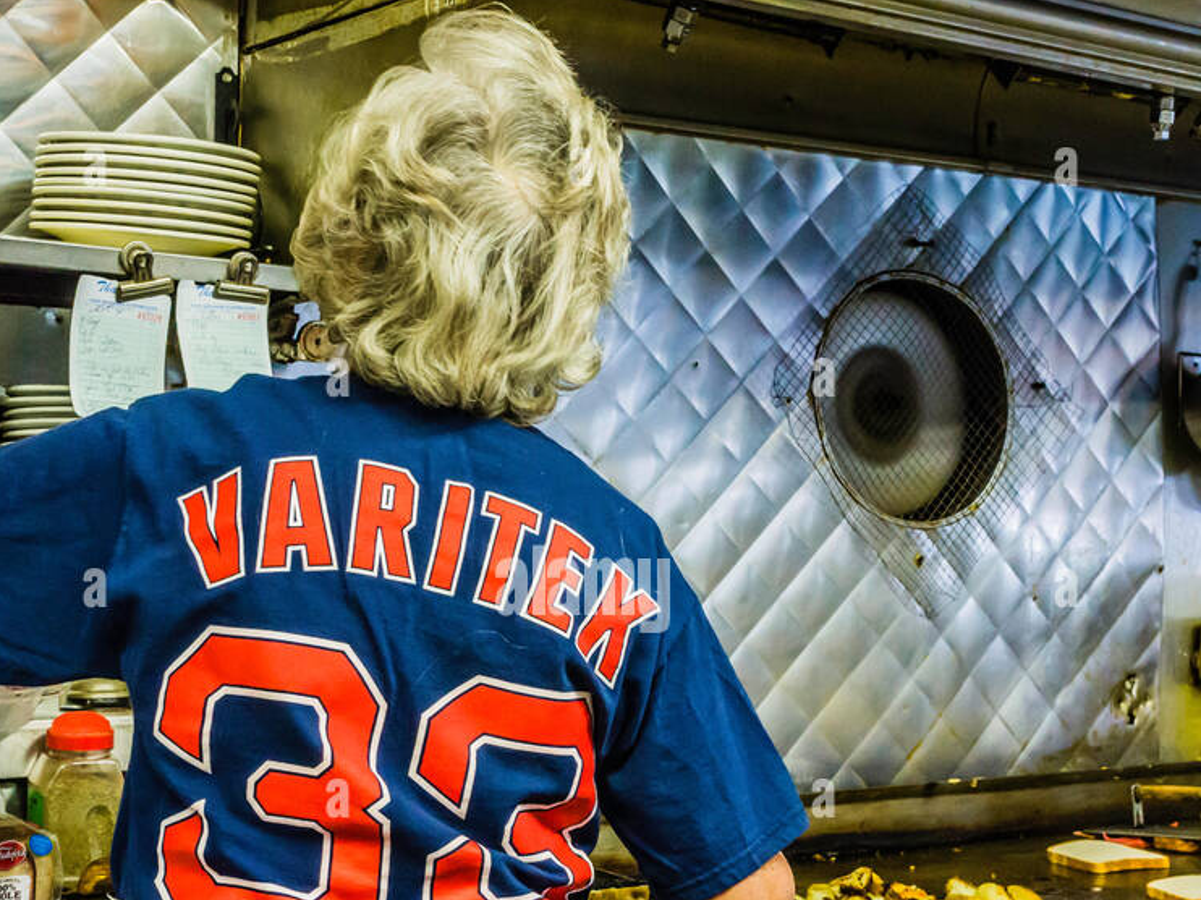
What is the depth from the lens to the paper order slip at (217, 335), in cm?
218.0
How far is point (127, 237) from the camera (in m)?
2.129
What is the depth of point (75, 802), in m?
2.131
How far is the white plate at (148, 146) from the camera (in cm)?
214.1
